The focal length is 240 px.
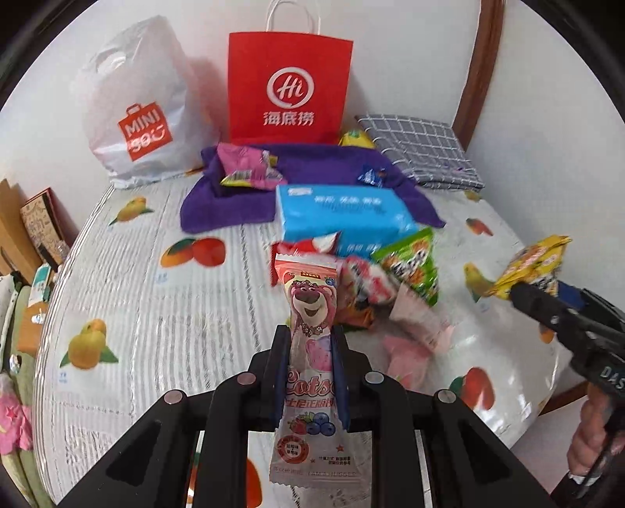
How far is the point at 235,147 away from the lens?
334mm

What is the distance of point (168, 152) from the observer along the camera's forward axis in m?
0.336

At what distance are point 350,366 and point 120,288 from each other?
0.268 metres

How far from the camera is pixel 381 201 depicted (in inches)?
10.40

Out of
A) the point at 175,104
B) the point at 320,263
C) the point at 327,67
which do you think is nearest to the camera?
the point at 320,263

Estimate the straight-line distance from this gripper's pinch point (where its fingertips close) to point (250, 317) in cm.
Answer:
10.3

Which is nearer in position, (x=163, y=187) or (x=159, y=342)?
(x=159, y=342)

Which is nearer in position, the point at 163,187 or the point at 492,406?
the point at 492,406

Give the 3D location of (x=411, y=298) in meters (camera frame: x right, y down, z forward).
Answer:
(0.101, 0.026, 0.218)

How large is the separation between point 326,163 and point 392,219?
0.853 feet

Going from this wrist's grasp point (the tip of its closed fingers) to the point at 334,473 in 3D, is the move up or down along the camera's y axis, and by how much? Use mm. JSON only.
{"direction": "down", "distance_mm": 37}

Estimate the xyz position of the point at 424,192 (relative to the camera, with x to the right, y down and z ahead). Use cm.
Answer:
(23.9, -16.4, 43.4)

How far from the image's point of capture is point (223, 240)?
28.2 cm

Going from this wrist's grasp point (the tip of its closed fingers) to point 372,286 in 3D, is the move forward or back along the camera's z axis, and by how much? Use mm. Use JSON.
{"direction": "forward", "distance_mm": 83}

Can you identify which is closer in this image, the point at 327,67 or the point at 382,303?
the point at 382,303

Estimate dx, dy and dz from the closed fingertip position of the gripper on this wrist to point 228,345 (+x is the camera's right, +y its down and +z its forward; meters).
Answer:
(-0.069, 0.029, 0.064)

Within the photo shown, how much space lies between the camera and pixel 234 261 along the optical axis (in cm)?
26.2

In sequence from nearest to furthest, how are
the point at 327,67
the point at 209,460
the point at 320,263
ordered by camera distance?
the point at 209,460, the point at 320,263, the point at 327,67

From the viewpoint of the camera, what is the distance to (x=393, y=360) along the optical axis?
180mm

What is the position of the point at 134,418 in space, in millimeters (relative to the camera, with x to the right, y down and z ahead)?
(-146, 123, 133)

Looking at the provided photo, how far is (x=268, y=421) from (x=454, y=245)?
1.214 feet

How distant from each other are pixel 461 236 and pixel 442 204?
0.098 m

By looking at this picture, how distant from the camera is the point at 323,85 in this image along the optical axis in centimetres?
34.9

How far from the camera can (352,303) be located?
0.650ft

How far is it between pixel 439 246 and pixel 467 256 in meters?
0.054

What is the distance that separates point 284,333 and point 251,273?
0.158m

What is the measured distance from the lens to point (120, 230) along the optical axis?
0.277 m
